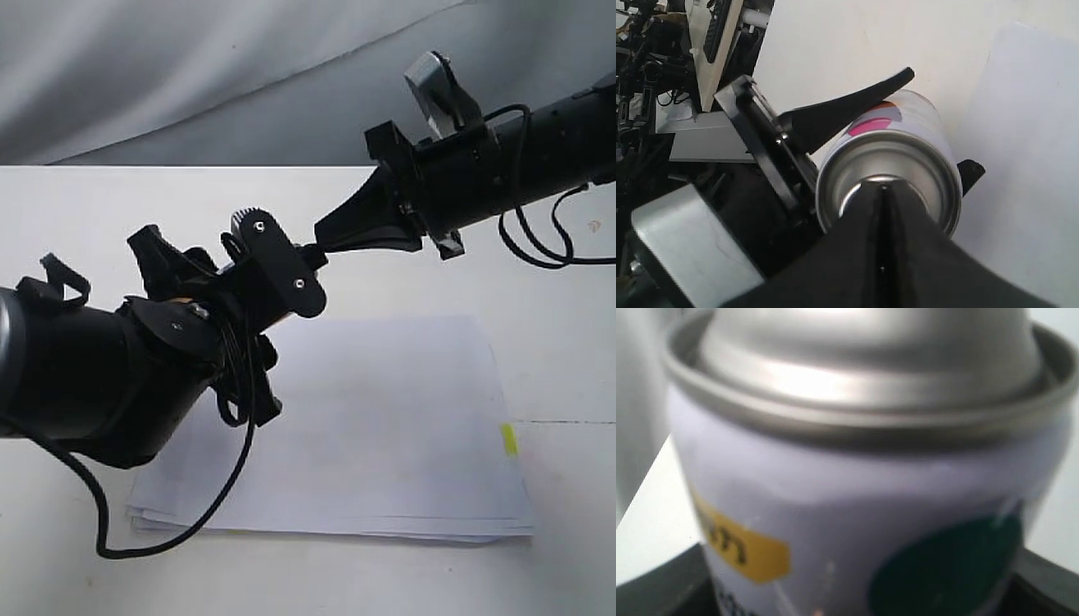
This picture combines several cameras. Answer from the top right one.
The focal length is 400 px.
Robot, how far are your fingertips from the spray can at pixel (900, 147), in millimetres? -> 30 millimetres.
